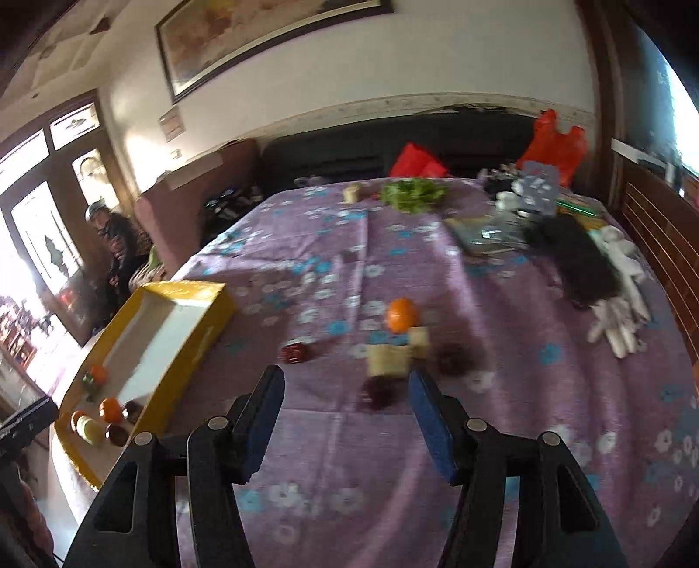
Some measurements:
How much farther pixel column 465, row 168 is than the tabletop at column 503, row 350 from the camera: 37 inches.
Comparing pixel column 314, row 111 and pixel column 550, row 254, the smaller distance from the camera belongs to pixel column 550, row 254.
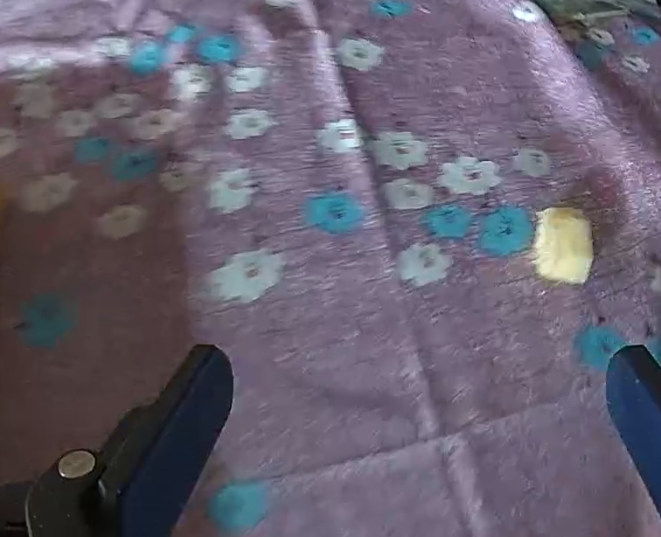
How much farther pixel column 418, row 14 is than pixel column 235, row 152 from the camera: 2 inches.
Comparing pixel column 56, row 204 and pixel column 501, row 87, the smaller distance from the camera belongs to pixel column 56, row 204.
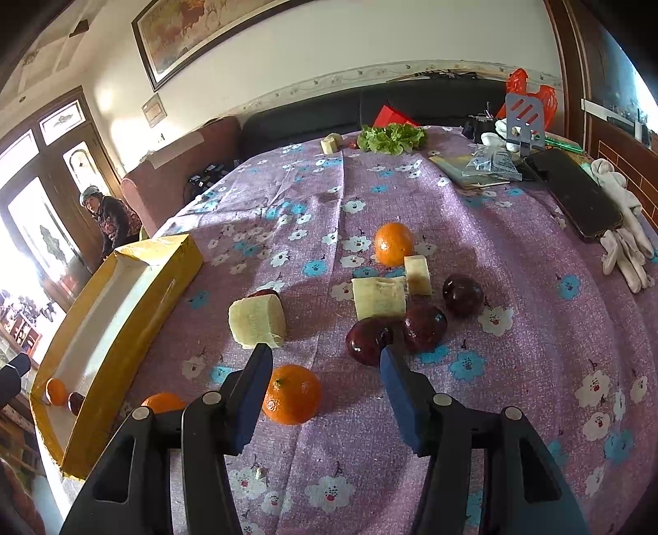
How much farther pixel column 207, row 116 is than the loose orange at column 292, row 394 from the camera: 57 inches.
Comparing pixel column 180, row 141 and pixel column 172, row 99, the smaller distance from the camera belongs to pixel column 180, row 141.
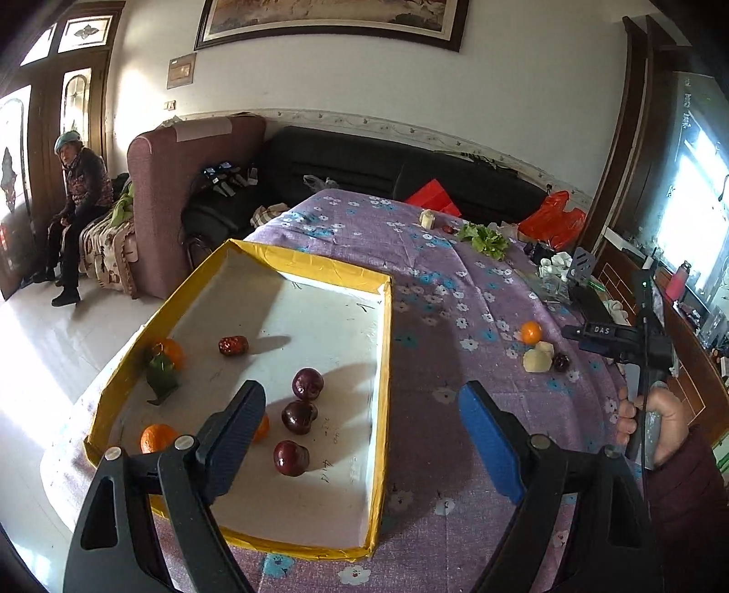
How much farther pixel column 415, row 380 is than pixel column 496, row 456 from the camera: 8 inches.
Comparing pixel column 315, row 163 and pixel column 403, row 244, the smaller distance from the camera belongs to pixel column 403, row 244.
